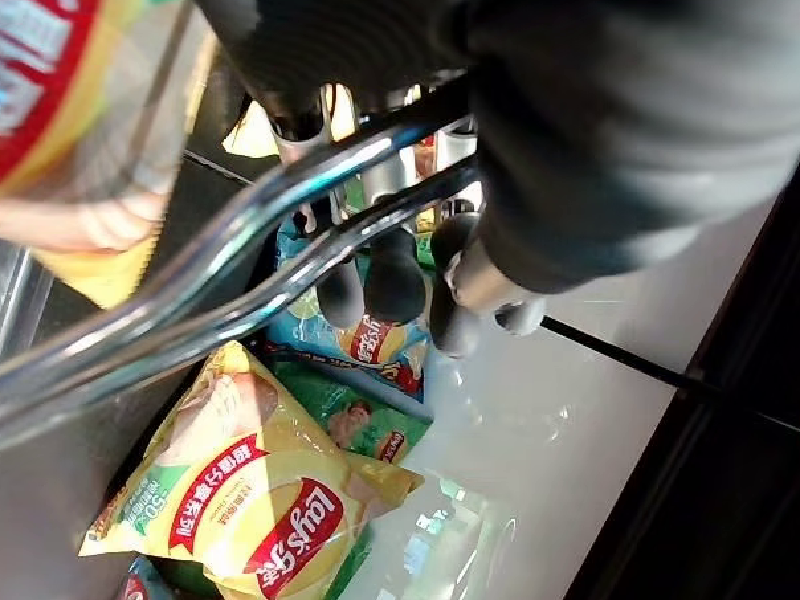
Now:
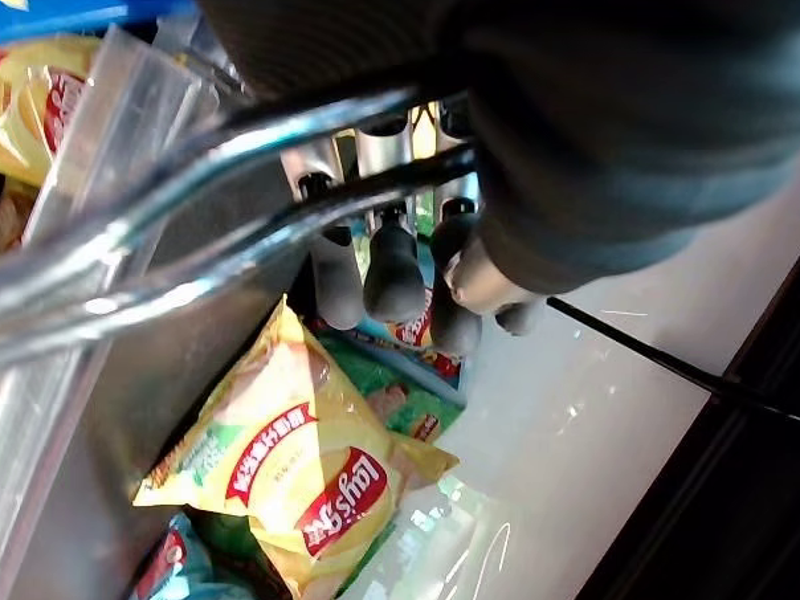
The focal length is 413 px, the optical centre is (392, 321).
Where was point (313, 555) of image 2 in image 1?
[268, 597]
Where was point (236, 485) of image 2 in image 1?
[179, 531]
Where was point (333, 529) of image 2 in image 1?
[285, 568]
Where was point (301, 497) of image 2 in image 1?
[249, 538]
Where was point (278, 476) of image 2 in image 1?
[224, 517]
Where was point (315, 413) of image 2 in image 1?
[263, 446]
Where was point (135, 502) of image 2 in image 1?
[81, 553]
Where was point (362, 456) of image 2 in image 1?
[315, 487]
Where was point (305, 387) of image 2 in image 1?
[251, 419]
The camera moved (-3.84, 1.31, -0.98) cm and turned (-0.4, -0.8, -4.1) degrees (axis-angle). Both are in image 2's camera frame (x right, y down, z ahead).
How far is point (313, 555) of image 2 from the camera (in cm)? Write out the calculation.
In image 1: (268, 597)
Lens distortion: small
Corrected for the turn = (268, 597) rotated by (0.4, 0.8, 4.1) degrees = (256, 582)
Disparity in x = 256 - 313 = -57 px
Pixels from centre = 256 - 392 = -136 px
Depth = (focal length × move right - pixels from centre × move ahead) / disparity = (413 × (-3.84) - (-136) × (-0.98)) / (-57) = (-1585.92 - 133.28) / (-57) = -1719.2 / (-57) = 30.2 cm
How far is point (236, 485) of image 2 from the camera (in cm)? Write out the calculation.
In image 1: (179, 531)
Lens distortion: small
Corrected for the turn = (179, 531) rotated by (0.4, 0.8, 4.1) degrees = (173, 511)
Disparity in x = 173 - 236 = -63 px
Pixels from centre = 173 - 392 = -219 px
Depth = (focal length × move right - pixels from centre × move ahead) / disparity = (413 × (-3.84) - (-219) × (-0.98)) / (-63) = (-1585.92 - 214.62) / (-63) = -1800.54 / (-63) = 28.6 cm
